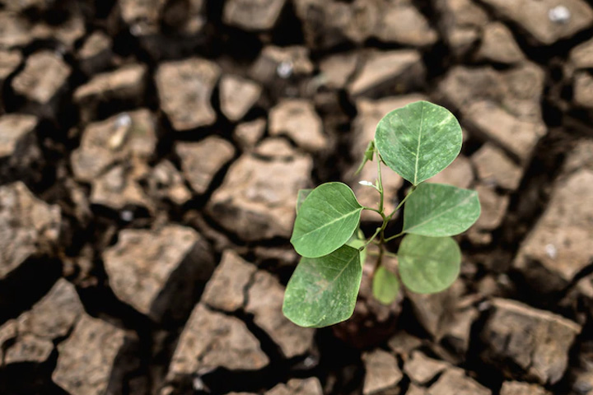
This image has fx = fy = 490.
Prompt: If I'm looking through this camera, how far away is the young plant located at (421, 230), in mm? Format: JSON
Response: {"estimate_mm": 203}

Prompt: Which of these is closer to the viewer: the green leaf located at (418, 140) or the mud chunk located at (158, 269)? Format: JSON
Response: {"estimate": "green leaf"}

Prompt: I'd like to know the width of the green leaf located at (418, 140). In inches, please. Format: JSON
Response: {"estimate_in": 1.3}

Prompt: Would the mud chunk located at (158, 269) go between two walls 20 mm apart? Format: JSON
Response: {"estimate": false}

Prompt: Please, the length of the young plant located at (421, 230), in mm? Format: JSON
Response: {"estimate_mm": 97}

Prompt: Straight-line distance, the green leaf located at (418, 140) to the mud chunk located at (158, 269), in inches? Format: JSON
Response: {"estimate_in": 5.9}

